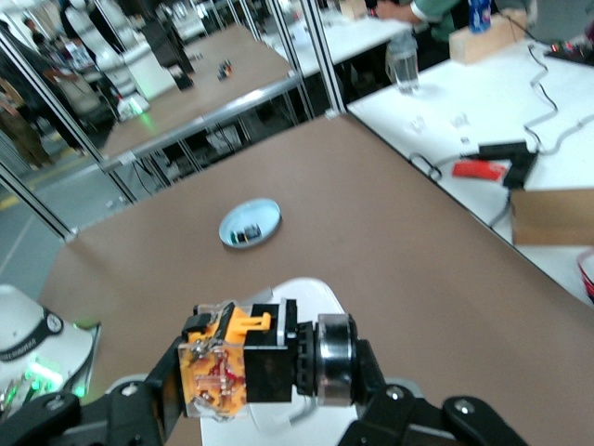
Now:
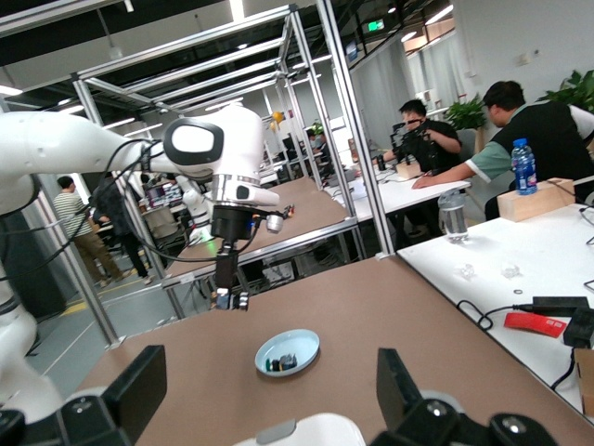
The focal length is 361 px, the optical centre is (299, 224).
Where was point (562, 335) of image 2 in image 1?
[502, 179]
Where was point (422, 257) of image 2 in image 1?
[374, 113]
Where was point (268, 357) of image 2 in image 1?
[232, 230]
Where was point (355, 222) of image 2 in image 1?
[301, 77]
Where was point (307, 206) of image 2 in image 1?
[245, 61]
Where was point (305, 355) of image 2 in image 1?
[268, 223]
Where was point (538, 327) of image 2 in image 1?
[481, 173]
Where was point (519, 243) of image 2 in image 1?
[467, 89]
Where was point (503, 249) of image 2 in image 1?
[452, 97]
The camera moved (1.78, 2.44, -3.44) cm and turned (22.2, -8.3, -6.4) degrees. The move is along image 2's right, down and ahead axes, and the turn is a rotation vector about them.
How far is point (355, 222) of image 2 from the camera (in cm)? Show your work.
In image 1: (301, 77)
Lens distortion: small
With the camera's turn undone = (301, 77) rotated by (-22.2, 8.3, 6.4) degrees = (360, 227)
Disparity in x = 360 − 355 = 5 px, too small to triangulate
Depth ≈ 207.9 cm
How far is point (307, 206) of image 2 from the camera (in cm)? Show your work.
In image 1: (245, 61)
Lens distortion: small
With the camera's turn undone = (245, 61) rotated by (-22.2, 8.3, 6.4) degrees = (310, 210)
Disparity in y = 210 − 206 = 4 px, too small to triangulate
Depth ≈ 279.3 cm
